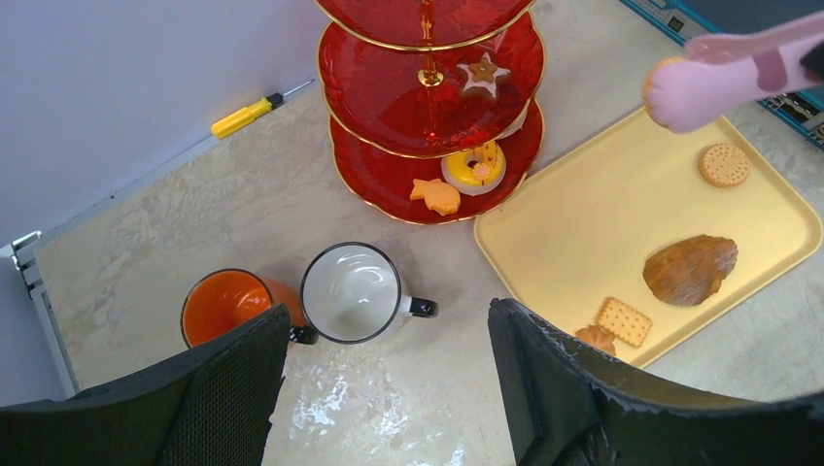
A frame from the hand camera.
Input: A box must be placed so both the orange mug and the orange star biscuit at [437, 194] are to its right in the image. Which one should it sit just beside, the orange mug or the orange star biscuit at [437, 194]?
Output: The orange mug
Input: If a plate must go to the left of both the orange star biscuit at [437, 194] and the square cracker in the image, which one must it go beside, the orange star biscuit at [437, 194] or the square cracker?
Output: The orange star biscuit
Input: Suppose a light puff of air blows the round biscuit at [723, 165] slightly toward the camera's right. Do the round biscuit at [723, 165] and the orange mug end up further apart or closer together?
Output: Further apart
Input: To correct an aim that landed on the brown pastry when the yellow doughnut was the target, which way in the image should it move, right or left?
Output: Left
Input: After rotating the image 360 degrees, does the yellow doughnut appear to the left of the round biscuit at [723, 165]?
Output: Yes
